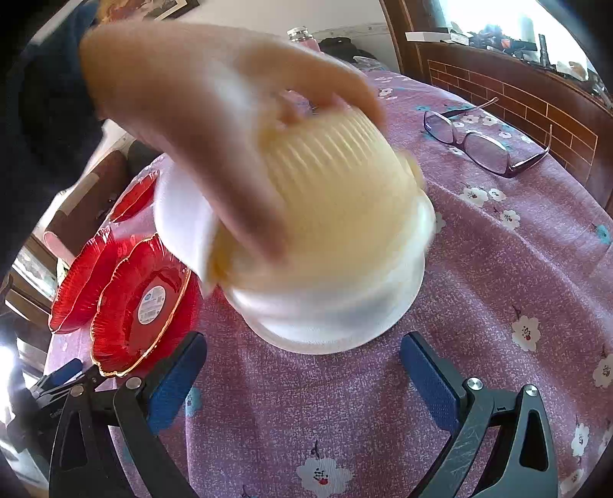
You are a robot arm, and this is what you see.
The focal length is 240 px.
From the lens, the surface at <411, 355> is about 0.09 m away.
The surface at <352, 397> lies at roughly 0.10 m from the camera.
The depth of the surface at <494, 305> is 0.10 m.
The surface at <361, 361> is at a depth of 0.11 m.
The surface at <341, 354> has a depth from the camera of 0.11 m.
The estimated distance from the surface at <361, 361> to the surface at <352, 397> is 0.02 m.
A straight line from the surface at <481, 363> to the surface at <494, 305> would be 0.03 m long.
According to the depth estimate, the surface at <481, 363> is 0.08 m from the camera.
